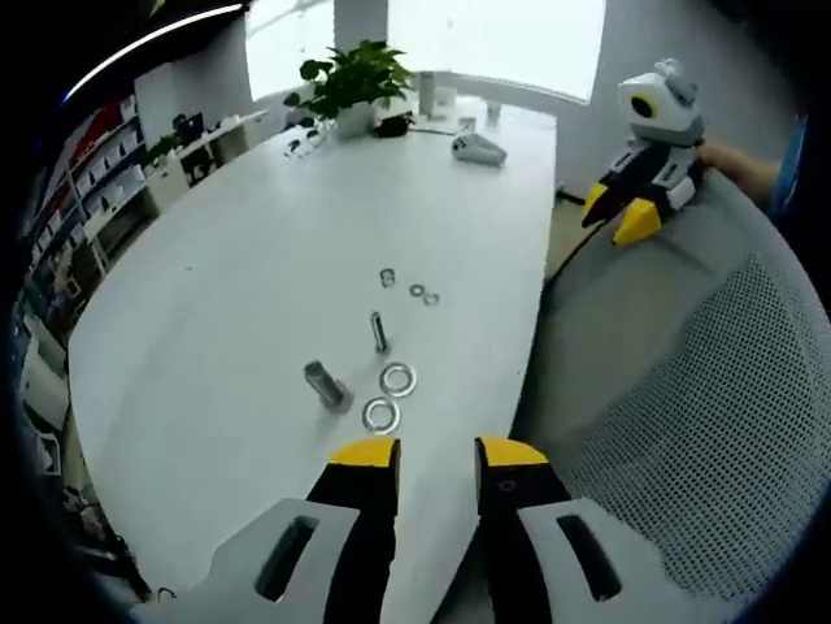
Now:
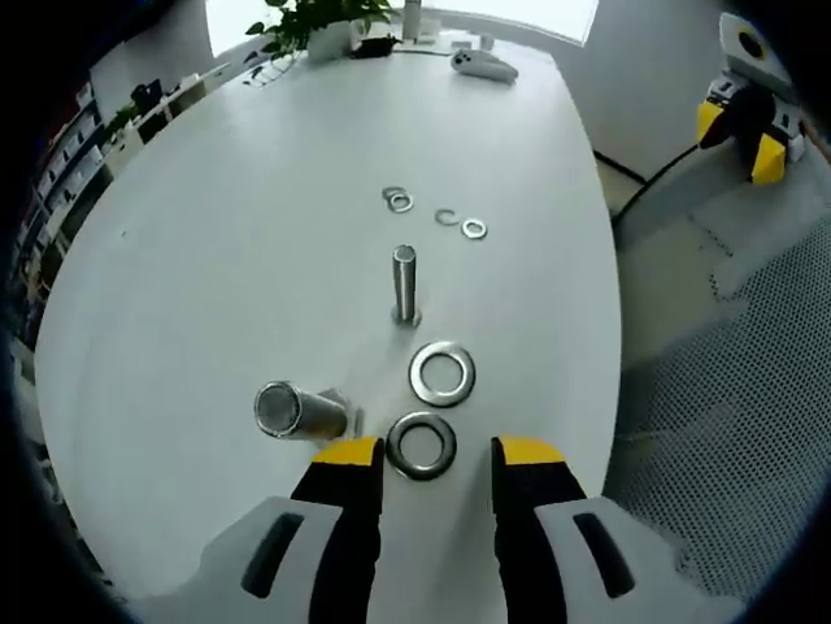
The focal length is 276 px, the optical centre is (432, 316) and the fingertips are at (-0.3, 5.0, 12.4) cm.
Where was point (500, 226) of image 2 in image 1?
[452, 296]
